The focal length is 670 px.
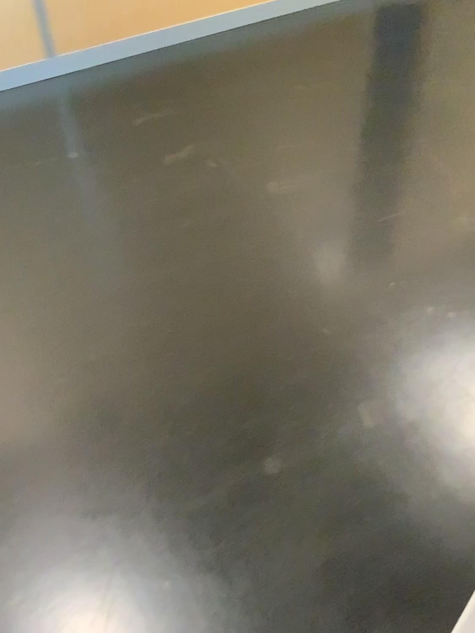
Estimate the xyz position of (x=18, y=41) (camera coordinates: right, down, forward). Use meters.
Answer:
(-0.87, -1.09, 2.66)

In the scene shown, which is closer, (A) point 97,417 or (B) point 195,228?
(A) point 97,417

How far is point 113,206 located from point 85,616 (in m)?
1.30

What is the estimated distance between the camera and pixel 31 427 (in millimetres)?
1561

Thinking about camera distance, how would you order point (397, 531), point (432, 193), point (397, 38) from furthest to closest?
point (397, 38)
point (432, 193)
point (397, 531)

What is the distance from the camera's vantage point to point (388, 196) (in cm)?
216

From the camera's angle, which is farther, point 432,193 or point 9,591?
point 432,193

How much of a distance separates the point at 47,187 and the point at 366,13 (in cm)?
189

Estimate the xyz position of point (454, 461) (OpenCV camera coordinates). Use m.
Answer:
(0.47, 0.32, 1.46)

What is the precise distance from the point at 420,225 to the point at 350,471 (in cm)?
91

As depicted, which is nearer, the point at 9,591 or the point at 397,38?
the point at 9,591

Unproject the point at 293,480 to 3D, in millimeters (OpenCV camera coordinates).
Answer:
(121, 355, 1448)

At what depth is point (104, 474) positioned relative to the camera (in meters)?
1.47

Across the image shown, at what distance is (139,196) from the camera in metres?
2.21

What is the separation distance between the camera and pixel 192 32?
3002mm

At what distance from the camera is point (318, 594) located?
1274 millimetres

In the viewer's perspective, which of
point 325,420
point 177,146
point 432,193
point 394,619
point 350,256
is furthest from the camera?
point 177,146

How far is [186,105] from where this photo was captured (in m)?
2.64

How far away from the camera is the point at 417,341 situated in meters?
1.72

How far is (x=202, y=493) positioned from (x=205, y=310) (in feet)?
1.81

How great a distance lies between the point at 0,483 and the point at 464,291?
1.28 m

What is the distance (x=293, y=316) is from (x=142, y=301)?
42 cm

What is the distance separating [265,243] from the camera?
6.60ft
